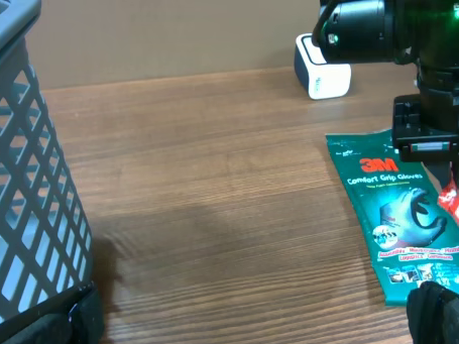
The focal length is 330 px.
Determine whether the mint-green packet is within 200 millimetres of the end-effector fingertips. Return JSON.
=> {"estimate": false}
